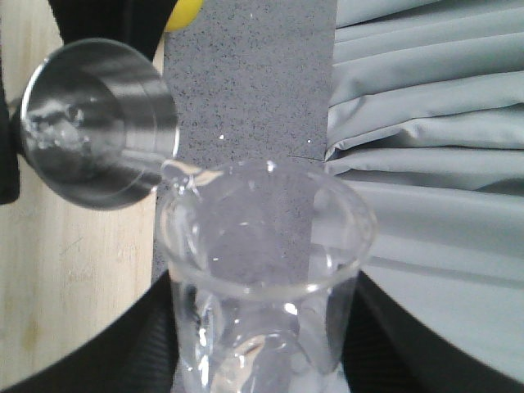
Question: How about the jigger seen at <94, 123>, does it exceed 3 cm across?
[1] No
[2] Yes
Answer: 2

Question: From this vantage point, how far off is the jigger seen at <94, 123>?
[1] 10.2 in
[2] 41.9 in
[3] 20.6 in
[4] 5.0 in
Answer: 4

